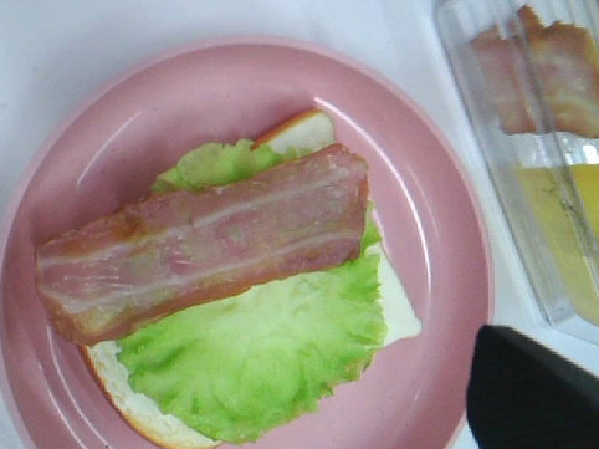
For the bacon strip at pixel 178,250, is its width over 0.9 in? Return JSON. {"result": true}
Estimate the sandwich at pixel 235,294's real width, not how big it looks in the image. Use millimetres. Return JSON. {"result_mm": 128}
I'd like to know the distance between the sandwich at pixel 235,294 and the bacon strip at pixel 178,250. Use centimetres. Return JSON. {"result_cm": 2.9}
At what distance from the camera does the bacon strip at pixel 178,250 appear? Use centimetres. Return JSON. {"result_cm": 22.5}
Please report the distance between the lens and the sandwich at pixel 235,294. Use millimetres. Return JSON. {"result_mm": 235}
